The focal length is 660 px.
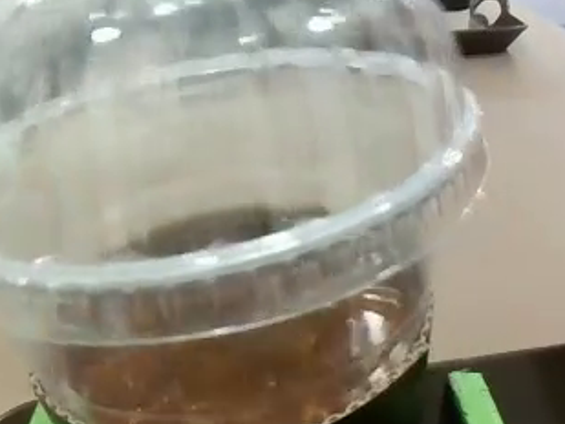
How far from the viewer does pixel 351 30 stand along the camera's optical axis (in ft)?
0.273

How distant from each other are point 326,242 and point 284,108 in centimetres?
1.7

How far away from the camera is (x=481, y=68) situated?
617 millimetres

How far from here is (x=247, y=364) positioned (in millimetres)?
83

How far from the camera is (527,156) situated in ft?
1.446

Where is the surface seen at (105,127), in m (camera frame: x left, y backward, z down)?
(0.022, -0.080, -0.011)

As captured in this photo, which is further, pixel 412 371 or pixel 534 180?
pixel 534 180

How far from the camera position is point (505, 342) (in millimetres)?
279

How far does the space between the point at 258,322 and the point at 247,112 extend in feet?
0.083

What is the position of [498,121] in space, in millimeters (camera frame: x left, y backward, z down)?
(-169, -496, -71)

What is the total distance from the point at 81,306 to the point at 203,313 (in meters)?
0.014

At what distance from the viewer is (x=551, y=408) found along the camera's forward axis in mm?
227

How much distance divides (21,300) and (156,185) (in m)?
0.022

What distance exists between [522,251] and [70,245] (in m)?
0.303

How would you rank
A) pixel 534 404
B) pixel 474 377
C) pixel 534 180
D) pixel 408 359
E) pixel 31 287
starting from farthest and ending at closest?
pixel 534 180 → pixel 534 404 → pixel 474 377 → pixel 408 359 → pixel 31 287

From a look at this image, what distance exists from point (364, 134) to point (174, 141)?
23 millimetres

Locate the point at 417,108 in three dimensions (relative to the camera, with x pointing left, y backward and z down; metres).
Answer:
(-0.018, -0.084, -0.013)

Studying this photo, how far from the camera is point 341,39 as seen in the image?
0.083 meters

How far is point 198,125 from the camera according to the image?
0.261 feet

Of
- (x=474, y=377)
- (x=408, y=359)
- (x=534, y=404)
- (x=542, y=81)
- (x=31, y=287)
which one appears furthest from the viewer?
(x=542, y=81)

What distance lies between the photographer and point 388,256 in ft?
0.262

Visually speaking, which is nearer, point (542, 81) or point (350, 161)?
point (350, 161)

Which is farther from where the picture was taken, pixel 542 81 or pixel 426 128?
pixel 542 81
